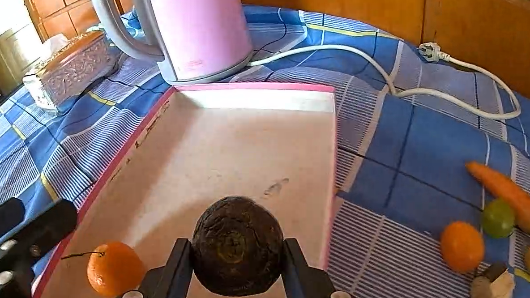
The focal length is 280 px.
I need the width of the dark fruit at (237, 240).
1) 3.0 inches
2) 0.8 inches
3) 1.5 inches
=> 3)
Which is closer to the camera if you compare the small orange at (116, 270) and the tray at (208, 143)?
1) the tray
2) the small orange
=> 2)
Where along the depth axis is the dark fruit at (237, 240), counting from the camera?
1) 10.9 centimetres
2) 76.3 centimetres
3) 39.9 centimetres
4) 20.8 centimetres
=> 1)
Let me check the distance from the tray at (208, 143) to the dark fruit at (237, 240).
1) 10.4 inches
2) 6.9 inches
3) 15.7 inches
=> 2)
